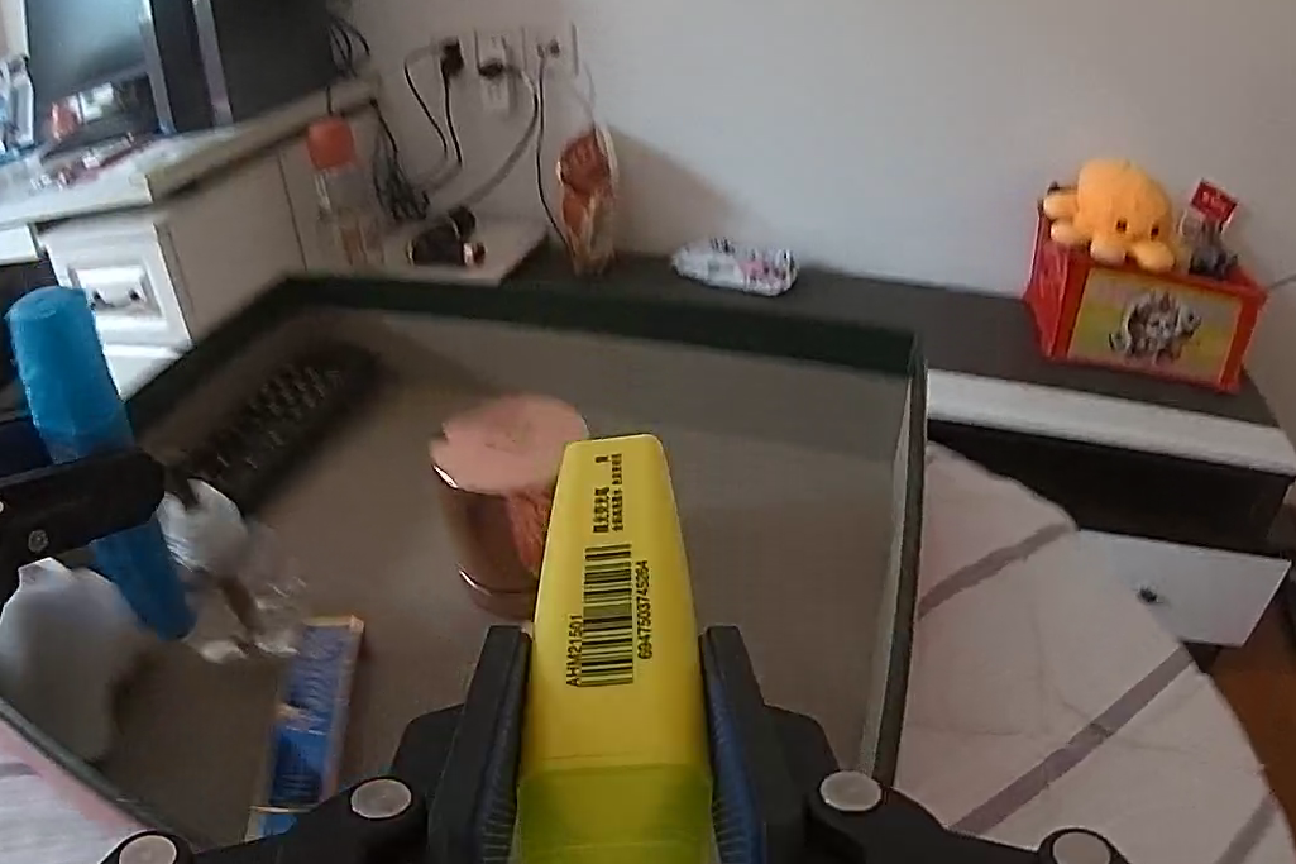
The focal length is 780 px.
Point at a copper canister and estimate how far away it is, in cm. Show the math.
Position in the image: (498, 454)
Endpoints: (465, 584), (523, 395)
Size in the image = sqrt((523 - 465)^2 + (584 - 395)^2) = 198 px
Physical size: about 6.0 cm
Depth = focal length * physical size / size in the image = 780 * 6.0 / 198 = 23.6 cm
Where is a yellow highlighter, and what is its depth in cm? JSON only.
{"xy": [611, 774], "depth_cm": 9.2}
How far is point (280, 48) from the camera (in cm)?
101.6
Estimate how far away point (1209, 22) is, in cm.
74.6
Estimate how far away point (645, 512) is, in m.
0.134
